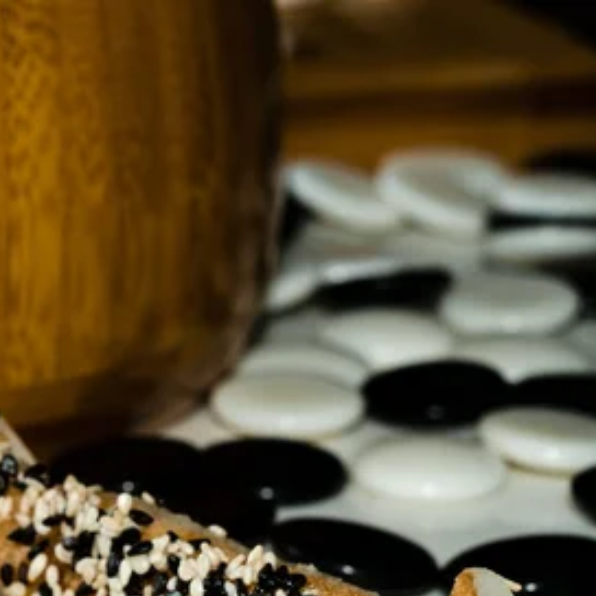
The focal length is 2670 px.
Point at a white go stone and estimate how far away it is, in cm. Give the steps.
Pixel: (285, 406)
Edges: (211, 402), (362, 408)
Span in pixels = √((362 - 211)² + (408 - 402)²) = 151 px
Physical span ≈ 2.3 cm
Depth = focal length × physical span / span in pixels = 2670 × 2.3 / 151 = 40.7 cm
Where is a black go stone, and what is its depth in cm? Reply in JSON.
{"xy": [542, 566], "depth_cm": 35.5}
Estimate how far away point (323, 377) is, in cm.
42.0
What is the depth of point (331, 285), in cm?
45.7
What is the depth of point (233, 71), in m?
0.39
